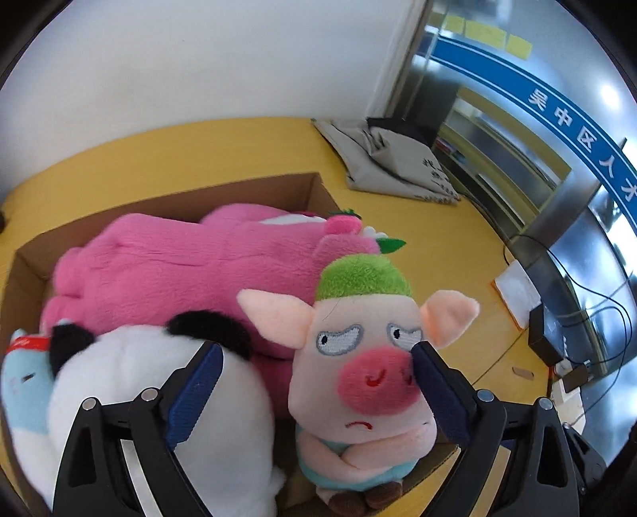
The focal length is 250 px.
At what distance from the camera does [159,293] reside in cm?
15.5

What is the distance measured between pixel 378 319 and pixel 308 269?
2.86 inches

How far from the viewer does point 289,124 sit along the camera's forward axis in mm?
596

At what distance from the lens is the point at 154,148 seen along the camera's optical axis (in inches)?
16.59

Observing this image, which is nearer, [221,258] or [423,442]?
[423,442]

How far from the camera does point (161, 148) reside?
426mm

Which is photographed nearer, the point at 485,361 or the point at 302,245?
the point at 302,245

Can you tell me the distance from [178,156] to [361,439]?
555mm

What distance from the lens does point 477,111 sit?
472mm

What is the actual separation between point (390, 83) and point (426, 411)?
0.904 metres

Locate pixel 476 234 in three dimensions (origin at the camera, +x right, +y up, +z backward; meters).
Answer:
(0.375, 0.089, -0.479)

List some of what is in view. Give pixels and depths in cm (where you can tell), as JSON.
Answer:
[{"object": "glass wall", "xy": [530, 131]}, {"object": "pig", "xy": [360, 358], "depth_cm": 10.1}]

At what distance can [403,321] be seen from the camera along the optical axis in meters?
0.112

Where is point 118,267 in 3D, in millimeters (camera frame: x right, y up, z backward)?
(-150, 4, -141)

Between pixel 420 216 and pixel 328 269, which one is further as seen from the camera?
pixel 420 216

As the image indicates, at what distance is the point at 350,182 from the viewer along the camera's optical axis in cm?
44.4

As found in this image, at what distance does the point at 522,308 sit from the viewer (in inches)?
14.62
